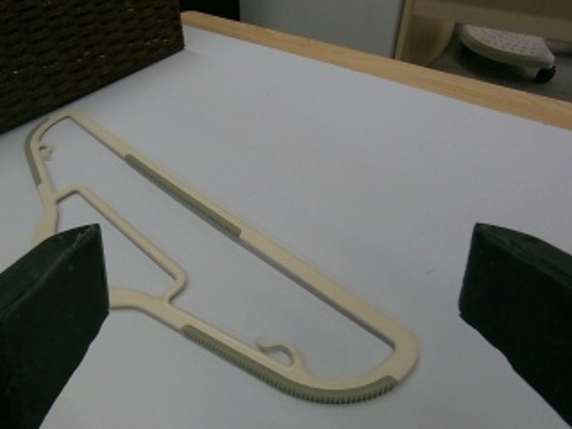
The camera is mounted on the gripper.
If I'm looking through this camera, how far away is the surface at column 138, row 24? Roughly 448 millimetres.
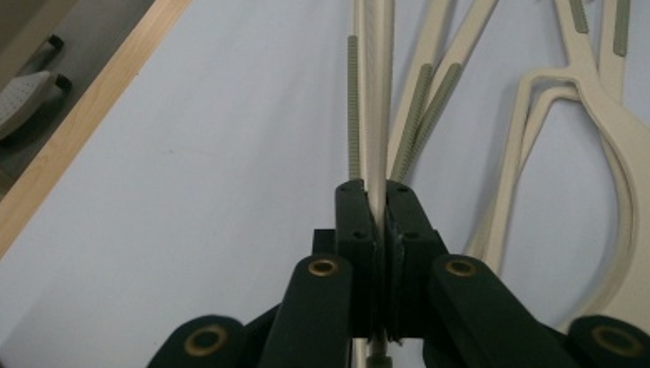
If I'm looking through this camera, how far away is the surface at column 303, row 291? Roughly 66 millimetres.
